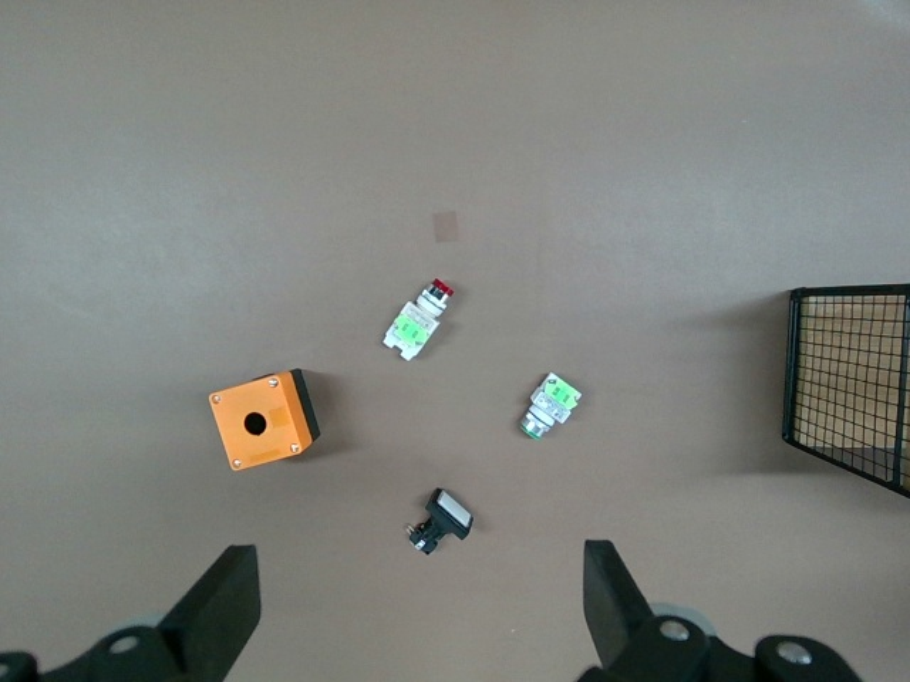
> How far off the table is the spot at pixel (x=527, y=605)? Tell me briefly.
It's 0.0 centimeters up.
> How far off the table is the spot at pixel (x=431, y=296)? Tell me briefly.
Its height is 2.2 centimeters.
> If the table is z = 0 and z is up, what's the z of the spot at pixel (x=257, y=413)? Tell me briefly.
Its height is 6.5 centimeters.
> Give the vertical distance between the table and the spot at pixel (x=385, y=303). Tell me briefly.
It's 0.0 centimeters up.
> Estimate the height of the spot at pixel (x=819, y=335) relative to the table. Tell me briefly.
Its height is 2.2 centimeters.
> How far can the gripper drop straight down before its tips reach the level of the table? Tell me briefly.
The drop is 40.3 centimeters.
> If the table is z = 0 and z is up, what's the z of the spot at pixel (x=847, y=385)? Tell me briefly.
It's 3.8 centimeters up.
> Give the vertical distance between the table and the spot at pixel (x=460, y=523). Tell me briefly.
It's 3.5 centimeters up.
